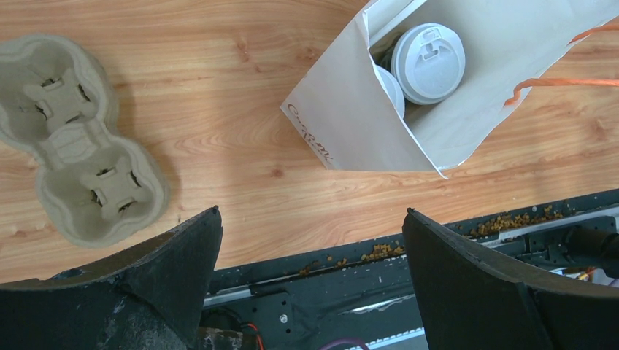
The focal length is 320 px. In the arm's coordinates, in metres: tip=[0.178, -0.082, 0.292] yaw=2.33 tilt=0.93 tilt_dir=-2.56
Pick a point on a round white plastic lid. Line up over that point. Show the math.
Round white plastic lid: pixel (428, 62)
Going straight down, the gripper lands at: (264, 194)
Offset right in the picture: about 0.172 m
Offset up in the picture: about 0.154 m
Picture right, in the arm's axes = (cos(yaw), sin(yaw)) = (cos(2.33), sin(2.33)) = (-0.688, 0.725)
Picture up, in the arm's axes = (-sin(yaw), cos(yaw)) = (-0.725, -0.688)
Move = offset right * picture right + offset up * picture up = 0.172 * (-0.688, 0.725) + 0.154 * (-0.725, -0.688) = (-0.230, 0.019) m
Goal = tip + move = (0.178, -0.082) + (-0.230, 0.019) = (-0.052, -0.063) m
Distance to move = sqrt((-0.230)^2 + 0.019^2) = 0.231 m
Lined up already (within 0.02 m)? 0.231 >= 0.02, so no
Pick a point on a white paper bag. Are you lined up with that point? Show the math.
White paper bag: pixel (517, 33)
Going straight down, the gripper lands at: (264, 194)
Offset right in the picture: about 0.235 m
Offset up in the picture: about 0.170 m
Picture right, in the arm's axes = (cos(yaw), sin(yaw)) = (cos(2.33), sin(2.33)) = (-0.688, 0.725)
Picture up, in the arm's axes = (-sin(yaw), cos(yaw)) = (-0.725, -0.688)
Move = offset right * picture right + offset up * picture up = 0.235 * (-0.688, 0.725) + 0.170 * (-0.725, -0.688) = (-0.285, 0.053) m
Goal = tip + move = (0.178, -0.082) + (-0.285, 0.053) = (-0.107, -0.029) m
Distance to move = sqrt((-0.285)^2 + 0.053^2) = 0.290 m
Lined up (within 0.02 m)? 0.290 >= 0.02, so no
